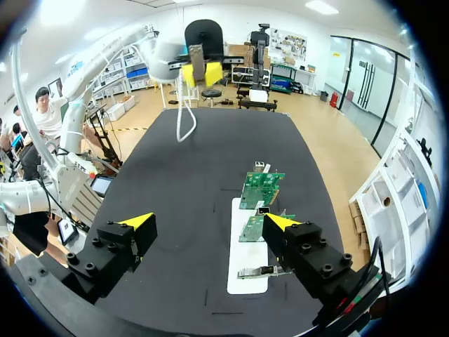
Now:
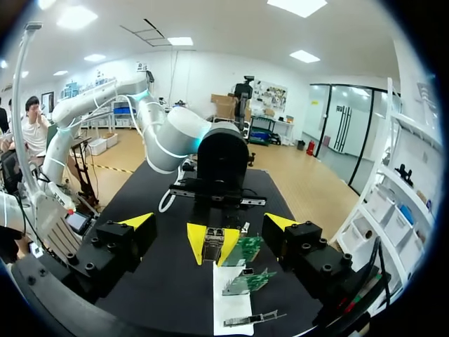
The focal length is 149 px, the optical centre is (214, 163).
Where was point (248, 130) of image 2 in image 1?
[268, 77]
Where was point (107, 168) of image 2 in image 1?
[128, 129]
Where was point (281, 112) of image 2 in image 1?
[302, 61]
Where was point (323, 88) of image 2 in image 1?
[344, 40]
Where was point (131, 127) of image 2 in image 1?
[147, 87]
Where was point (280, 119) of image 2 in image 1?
[302, 67]
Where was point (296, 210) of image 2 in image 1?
[319, 162]
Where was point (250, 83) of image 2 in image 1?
[266, 31]
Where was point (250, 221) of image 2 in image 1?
[271, 163]
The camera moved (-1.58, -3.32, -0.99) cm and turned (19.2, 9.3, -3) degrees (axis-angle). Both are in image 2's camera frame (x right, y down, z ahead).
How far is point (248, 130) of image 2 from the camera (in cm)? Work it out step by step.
Same point in image 1: (268, 77)
Lens distortion: too large to triangulate
Estimated depth ≈ 363.7 cm
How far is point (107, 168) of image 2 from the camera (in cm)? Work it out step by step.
Same point in image 1: (128, 129)
Lens distortion: too large to triangulate
Estimated depth ≈ 195.5 cm
